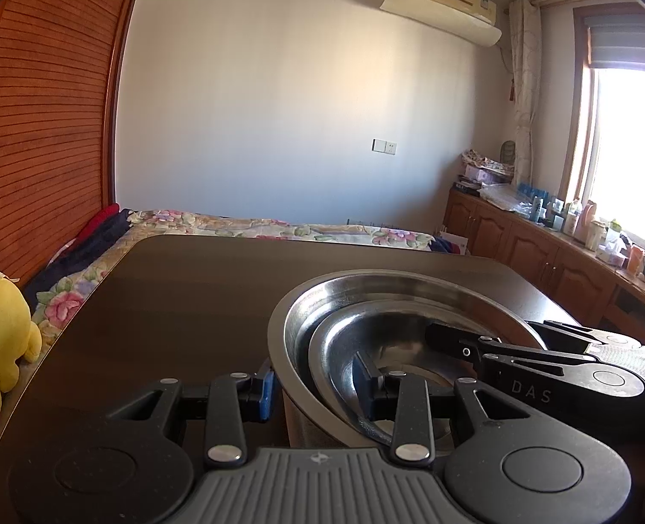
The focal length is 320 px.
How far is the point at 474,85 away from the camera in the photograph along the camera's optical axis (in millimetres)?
1950

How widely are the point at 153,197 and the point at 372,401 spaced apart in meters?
2.293

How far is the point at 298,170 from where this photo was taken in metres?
2.077

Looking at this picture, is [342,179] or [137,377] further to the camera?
[342,179]

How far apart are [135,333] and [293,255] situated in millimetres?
255

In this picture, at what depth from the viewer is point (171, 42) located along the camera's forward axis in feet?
5.181

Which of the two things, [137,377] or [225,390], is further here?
[137,377]

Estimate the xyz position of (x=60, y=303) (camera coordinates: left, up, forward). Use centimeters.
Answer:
(60.7, -8.1, 54.8)

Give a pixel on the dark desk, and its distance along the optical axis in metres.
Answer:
(181, 298), 0.316 metres

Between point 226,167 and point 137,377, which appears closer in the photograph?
point 137,377

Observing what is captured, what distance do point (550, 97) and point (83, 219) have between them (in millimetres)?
2660

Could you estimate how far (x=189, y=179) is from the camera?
78.14 inches

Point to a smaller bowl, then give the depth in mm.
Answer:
(343, 345), 180 mm

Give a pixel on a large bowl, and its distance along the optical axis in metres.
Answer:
[352,298], 0.206 metres

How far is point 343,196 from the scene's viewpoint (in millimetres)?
2189

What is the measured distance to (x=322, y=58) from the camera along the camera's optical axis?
5.893ft

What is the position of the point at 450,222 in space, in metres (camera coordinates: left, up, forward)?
(-0.951, 0.307, 2.245)

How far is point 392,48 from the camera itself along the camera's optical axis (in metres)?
1.807

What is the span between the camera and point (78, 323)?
244mm

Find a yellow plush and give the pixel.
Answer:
(2, 332)

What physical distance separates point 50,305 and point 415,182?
222.7cm

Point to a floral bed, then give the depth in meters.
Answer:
[275,230], 1.364 meters
